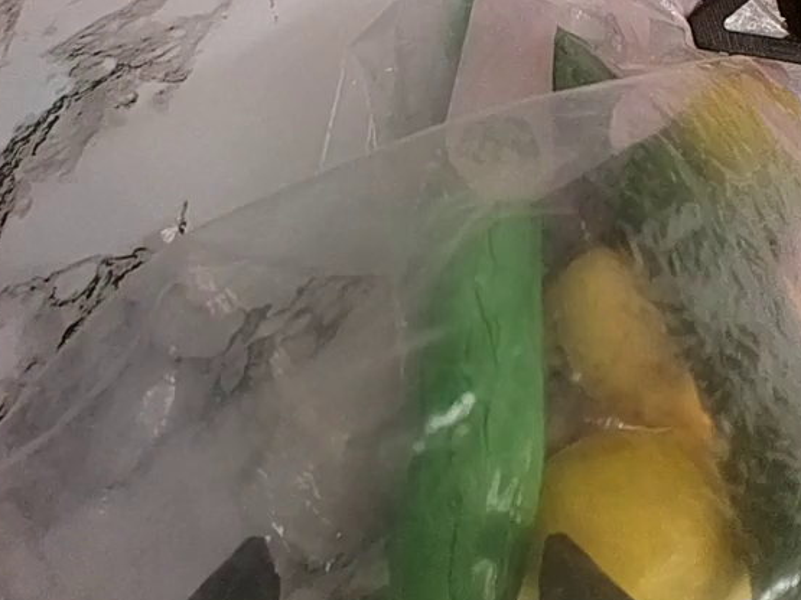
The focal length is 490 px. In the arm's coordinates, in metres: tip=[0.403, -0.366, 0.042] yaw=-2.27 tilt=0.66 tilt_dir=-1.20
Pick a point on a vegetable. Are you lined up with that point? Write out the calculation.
Vegetable: at (462, 532)
Where the gripper would land if it went straight down: (405, 559)
Offset right in the picture: about 0.011 m
Offset up in the picture: about 0.005 m
Picture right, in the arm's axes = (cos(yaw), sin(yaw)) = (cos(-2.27), sin(-2.27)) = (-0.644, -0.765)
Picture up, in the arm's axes = (-sin(yaw), cos(yaw)) = (0.765, -0.644)
Move = offset right * picture right + offset up * picture up = 0.011 * (-0.644, -0.765) + 0.005 * (0.765, -0.644) = (-0.003, -0.012) m
New position = tip + move = (0.403, -0.366) + (-0.003, -0.012) = (0.400, -0.378) m
Length of the move = sqrt((-0.003)^2 + (-0.012)^2) = 0.012 m
Lined up (within 0.02 m)? 0.012 < 0.02, so yes
